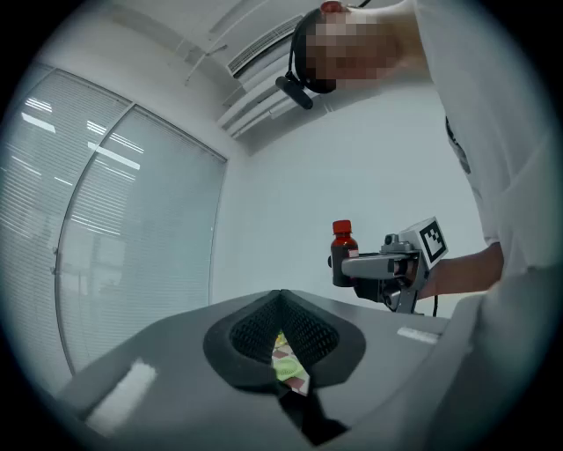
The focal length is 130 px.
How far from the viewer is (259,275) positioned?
1.05 m

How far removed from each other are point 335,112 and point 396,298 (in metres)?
1.57

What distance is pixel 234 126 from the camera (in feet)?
4.19

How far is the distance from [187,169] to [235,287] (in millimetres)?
1126

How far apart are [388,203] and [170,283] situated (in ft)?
4.93

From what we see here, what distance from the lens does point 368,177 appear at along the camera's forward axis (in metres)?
0.78

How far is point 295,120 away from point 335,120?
20.29 inches

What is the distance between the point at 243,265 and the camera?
1.18 metres

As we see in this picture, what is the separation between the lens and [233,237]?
122.0cm

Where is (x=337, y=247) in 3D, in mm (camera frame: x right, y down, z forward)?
(84, 35, 190)

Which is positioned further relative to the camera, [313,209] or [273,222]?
[273,222]

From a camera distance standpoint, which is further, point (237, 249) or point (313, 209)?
point (237, 249)

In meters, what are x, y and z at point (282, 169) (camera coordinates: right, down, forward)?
(0.011, -0.521, 1.212)

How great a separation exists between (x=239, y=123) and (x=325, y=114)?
92.9 cm

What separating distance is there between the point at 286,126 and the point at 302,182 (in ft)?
2.93

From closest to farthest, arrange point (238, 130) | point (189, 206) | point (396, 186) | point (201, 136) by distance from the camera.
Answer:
point (396, 186) → point (189, 206) → point (201, 136) → point (238, 130)

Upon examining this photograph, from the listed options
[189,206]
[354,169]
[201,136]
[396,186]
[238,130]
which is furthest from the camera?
[238,130]

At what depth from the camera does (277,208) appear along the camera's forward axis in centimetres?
112.7

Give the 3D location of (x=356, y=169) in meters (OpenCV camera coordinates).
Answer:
(0.533, -0.388, 0.832)

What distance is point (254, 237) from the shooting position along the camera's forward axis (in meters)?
1.19

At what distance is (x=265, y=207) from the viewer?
1207 millimetres

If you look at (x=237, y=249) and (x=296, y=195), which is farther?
(x=237, y=249)

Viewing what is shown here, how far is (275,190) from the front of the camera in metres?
1.19
